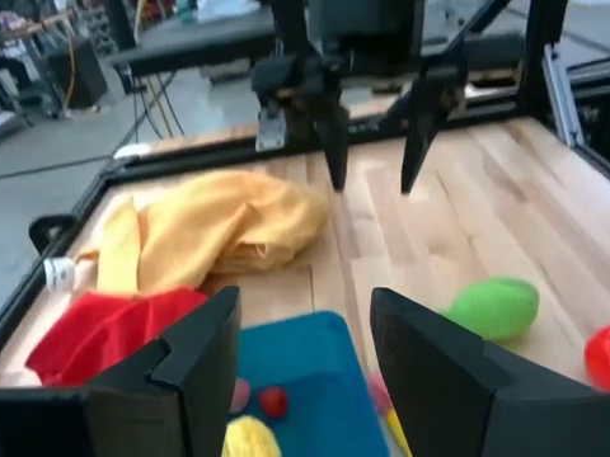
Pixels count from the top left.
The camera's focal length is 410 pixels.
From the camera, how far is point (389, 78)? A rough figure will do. Approximately 0.29 m
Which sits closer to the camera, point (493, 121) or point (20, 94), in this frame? Point (493, 121)
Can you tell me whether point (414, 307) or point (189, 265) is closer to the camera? Point (414, 307)
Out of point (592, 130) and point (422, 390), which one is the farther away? Point (592, 130)
